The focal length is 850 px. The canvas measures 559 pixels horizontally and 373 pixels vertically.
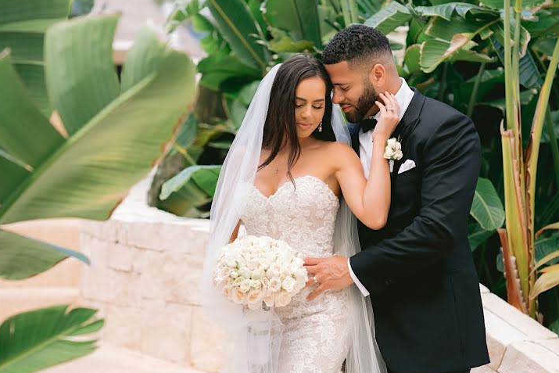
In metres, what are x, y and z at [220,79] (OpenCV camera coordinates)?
(-0.43, -0.78, 6.16)

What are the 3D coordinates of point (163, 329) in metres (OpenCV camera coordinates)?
(-0.74, 0.91, 5.38)

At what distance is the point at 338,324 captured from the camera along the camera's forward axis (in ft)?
9.78

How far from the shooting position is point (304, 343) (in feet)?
9.64

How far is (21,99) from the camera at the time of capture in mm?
1548

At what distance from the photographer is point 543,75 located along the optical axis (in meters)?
5.60

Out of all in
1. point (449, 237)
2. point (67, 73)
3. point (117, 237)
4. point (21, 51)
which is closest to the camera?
point (67, 73)

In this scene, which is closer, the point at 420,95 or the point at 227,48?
the point at 420,95

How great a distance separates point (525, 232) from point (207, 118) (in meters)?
3.44

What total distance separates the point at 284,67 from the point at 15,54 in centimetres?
124

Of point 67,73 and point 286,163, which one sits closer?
point 67,73

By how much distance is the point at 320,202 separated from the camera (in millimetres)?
3023

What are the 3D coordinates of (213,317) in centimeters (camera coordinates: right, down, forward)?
(-24, 48, 313)

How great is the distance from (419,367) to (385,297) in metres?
0.27

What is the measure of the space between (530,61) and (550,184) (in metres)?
1.03

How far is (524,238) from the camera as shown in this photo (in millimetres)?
4175

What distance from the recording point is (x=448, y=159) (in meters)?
2.92

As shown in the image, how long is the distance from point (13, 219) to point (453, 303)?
5.71 feet

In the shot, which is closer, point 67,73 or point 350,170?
point 67,73

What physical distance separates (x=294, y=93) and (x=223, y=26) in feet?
9.09

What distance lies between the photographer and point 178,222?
17.5 feet

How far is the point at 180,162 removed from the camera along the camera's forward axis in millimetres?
6528

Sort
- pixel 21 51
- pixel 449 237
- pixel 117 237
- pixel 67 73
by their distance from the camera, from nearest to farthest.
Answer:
pixel 67 73
pixel 21 51
pixel 449 237
pixel 117 237
